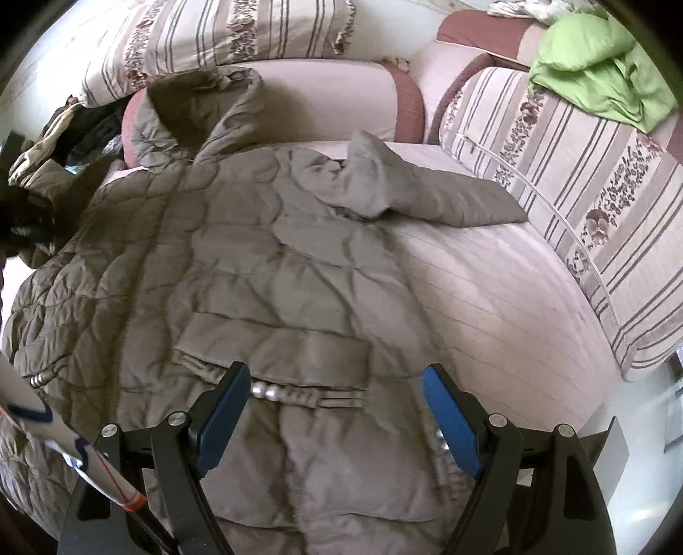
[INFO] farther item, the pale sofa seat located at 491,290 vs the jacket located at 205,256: pale sofa seat
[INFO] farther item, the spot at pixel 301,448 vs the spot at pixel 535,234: spot at pixel 535,234
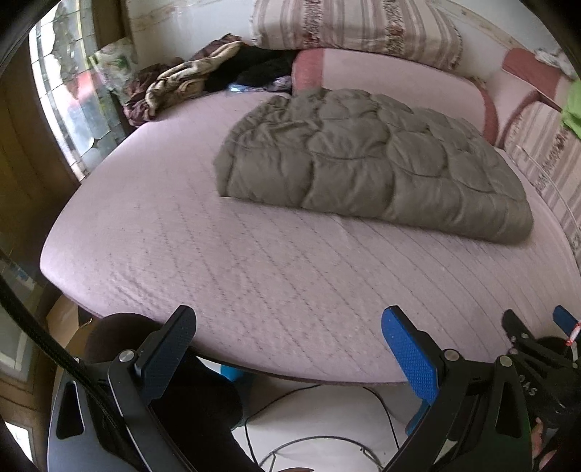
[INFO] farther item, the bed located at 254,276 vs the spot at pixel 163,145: spot at pixel 163,145
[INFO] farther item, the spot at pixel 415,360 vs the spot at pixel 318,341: spot at pixel 318,341
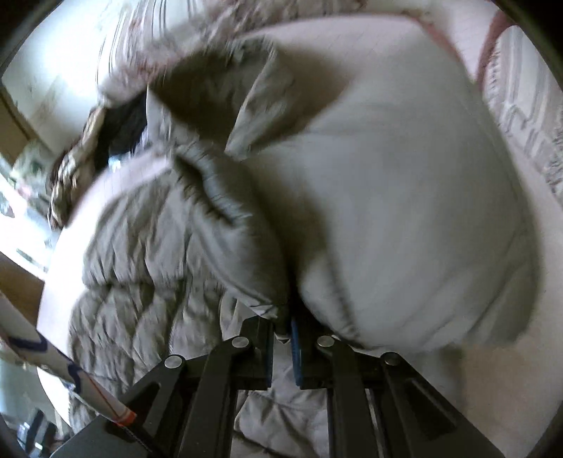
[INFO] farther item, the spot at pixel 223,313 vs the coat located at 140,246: coat located at 140,246
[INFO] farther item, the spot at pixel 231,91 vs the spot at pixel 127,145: spot at pixel 127,145
